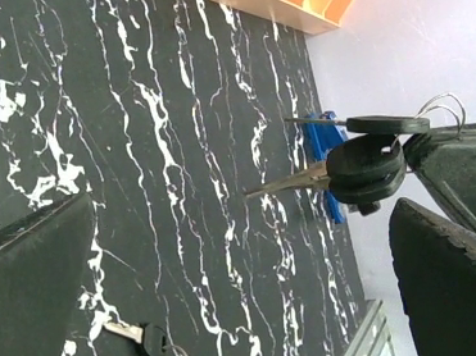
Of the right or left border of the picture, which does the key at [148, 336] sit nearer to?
left

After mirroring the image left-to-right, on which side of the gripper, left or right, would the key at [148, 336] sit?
right

